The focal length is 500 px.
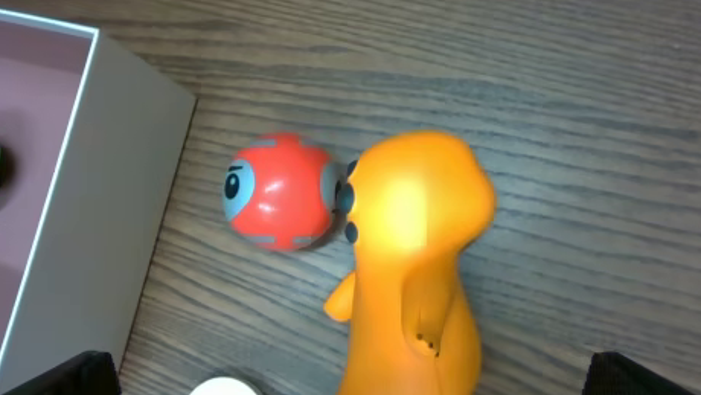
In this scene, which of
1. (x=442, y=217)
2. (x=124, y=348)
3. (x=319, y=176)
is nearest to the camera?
(x=442, y=217)

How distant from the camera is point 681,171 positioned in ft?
0.820

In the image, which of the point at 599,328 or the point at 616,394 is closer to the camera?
the point at 616,394

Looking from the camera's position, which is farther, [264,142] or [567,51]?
[567,51]

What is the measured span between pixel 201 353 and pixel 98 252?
81mm

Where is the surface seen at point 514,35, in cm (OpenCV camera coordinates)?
(9.0, -8.9, 27.2)

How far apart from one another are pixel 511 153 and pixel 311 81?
0.390 ft

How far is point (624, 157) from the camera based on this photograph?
255 millimetres

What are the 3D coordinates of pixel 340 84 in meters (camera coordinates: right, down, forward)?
(-0.006, -0.065, 0.285)

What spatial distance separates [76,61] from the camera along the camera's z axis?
27.6cm

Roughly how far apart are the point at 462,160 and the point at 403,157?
0.086 feet

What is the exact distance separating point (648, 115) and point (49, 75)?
1.163 feet

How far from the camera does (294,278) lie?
27.4 cm

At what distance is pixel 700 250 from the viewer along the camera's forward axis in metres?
0.244

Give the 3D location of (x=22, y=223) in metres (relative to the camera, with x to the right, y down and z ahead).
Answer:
(-0.205, 0.016, 0.303)

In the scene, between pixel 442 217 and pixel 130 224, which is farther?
pixel 130 224

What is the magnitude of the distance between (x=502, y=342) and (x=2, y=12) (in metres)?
0.284

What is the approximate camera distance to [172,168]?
29.1 cm

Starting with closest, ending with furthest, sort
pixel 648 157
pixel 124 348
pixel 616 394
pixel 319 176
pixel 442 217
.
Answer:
pixel 616 394
pixel 442 217
pixel 319 176
pixel 648 157
pixel 124 348

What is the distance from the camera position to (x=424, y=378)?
0.644 ft

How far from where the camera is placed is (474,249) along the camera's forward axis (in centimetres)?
26.1

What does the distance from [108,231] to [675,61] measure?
0.304m

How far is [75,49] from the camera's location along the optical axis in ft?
0.809
